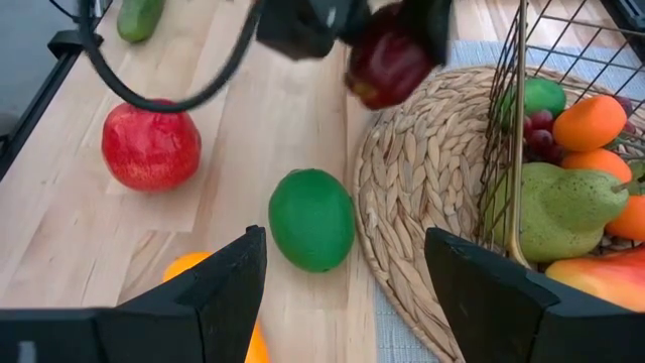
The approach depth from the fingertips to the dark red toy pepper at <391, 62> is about 14.7 centimetres.
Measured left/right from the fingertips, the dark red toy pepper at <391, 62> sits 3.9 centimetres right.
